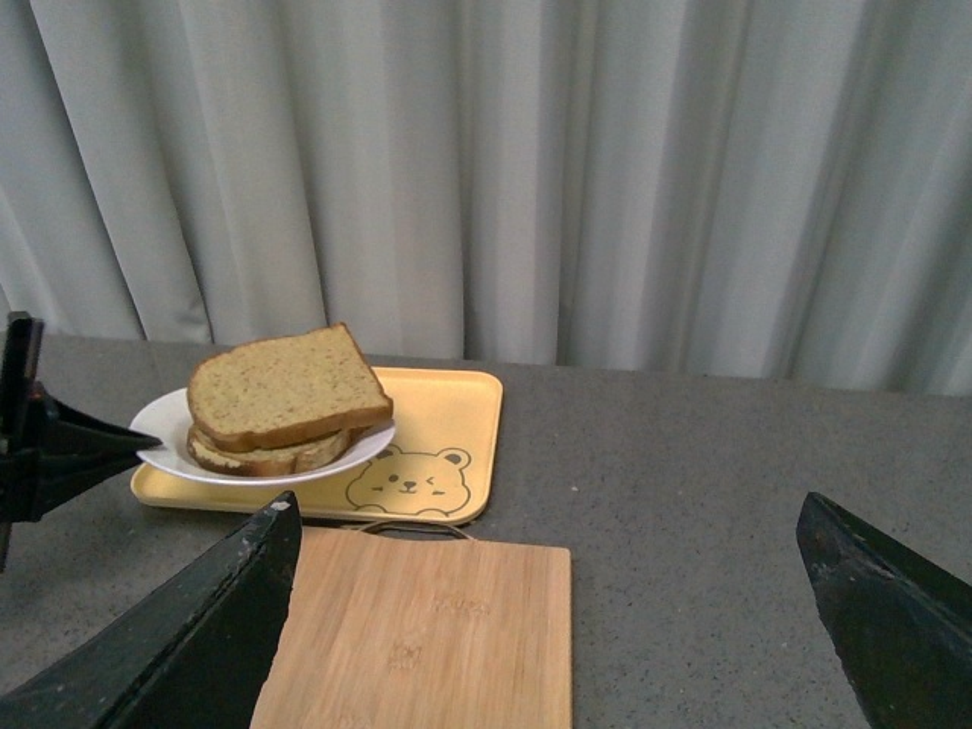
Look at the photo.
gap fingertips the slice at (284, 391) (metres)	0.415
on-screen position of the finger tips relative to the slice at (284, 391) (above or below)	below
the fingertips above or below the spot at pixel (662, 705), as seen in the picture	above
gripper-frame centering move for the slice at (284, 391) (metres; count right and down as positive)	[-0.170, 0.184]
